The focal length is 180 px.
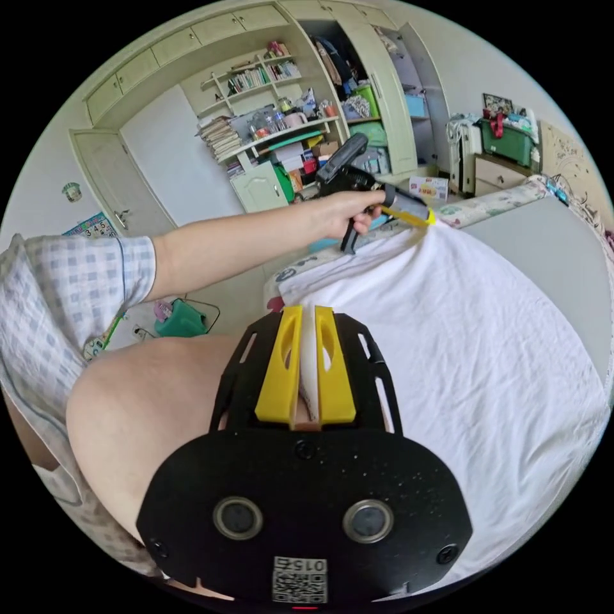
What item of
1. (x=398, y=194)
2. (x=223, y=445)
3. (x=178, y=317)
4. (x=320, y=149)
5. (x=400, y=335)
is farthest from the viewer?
(x=320, y=149)

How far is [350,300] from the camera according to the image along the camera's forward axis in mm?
233

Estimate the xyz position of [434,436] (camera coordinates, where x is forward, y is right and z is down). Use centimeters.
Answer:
(11.3, 11.5, 11.3)

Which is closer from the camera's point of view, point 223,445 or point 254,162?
point 223,445

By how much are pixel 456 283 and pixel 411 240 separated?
0.123m

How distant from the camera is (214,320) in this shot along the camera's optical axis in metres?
1.271

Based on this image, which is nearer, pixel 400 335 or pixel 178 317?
pixel 400 335

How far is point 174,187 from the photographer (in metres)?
1.434

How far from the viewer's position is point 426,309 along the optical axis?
193mm

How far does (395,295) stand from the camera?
0.220 meters

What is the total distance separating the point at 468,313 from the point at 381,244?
0.621ft

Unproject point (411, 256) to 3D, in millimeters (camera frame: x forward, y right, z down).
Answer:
(256, 170, -88)

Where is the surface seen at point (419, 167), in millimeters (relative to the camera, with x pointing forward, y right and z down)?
(1507, 1362, -1730)

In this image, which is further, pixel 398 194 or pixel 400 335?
pixel 398 194

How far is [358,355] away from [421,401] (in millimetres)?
121

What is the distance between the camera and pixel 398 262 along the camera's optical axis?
25.3 centimetres

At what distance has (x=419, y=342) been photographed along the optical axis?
17.4 centimetres

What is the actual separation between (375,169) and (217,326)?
2.296 m

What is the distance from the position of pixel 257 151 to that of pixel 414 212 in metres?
1.756

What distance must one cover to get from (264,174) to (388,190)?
165.7 cm

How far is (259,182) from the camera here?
55.43 inches

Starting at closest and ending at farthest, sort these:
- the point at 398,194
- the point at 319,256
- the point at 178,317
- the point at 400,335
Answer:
the point at 400,335
the point at 398,194
the point at 319,256
the point at 178,317

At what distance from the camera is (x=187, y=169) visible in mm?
1369
